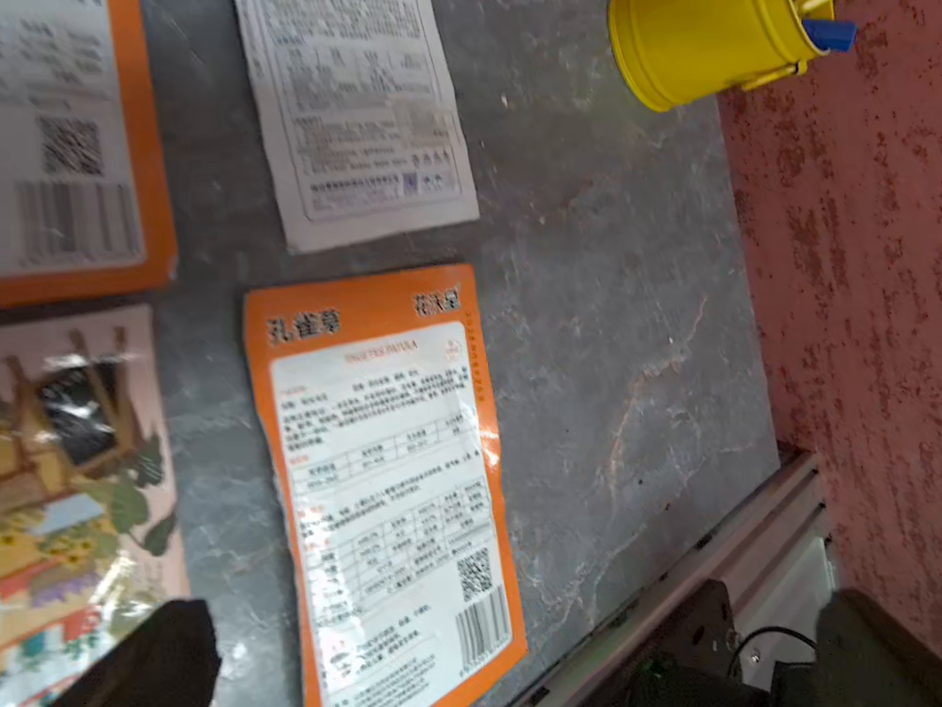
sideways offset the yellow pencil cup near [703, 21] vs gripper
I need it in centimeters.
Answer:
11.7 centimeters right.
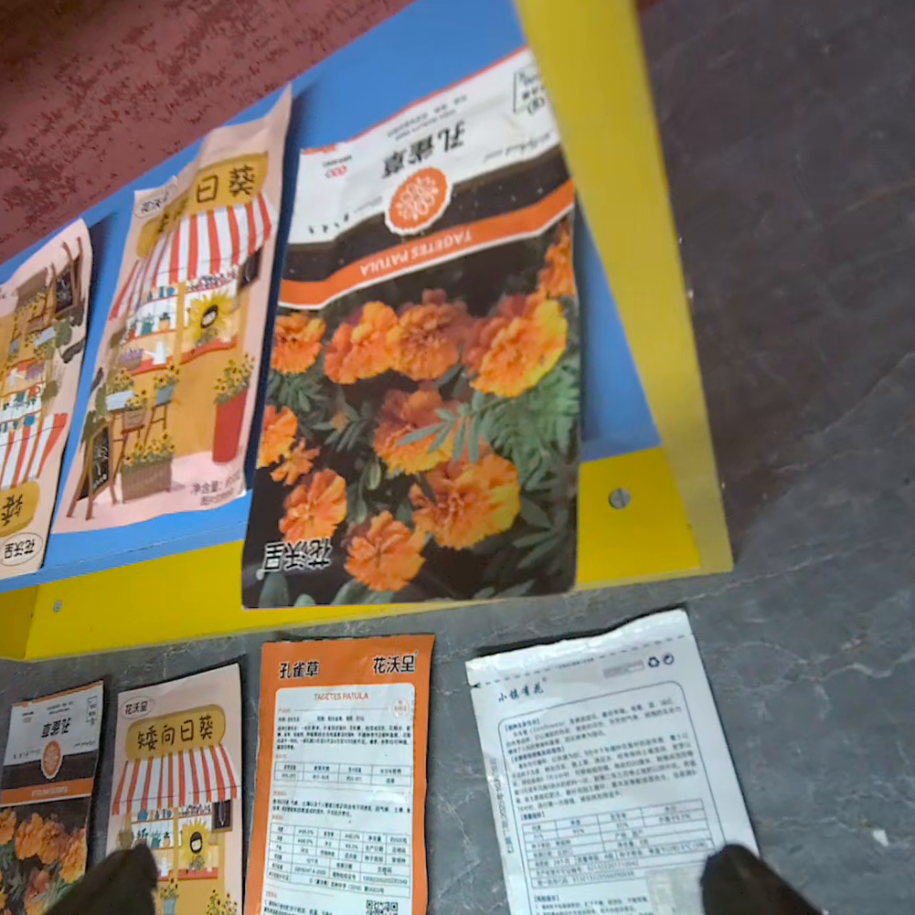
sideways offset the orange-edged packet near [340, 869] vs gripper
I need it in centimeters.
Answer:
4.0 centimeters left.
